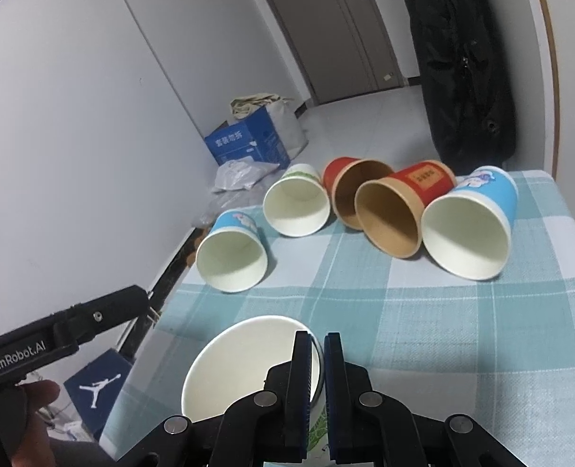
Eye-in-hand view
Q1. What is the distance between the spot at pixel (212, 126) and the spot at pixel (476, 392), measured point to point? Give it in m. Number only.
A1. 1.692

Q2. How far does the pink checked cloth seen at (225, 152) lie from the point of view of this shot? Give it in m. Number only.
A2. no pink checked cloth in view

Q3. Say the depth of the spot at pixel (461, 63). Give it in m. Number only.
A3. 0.349

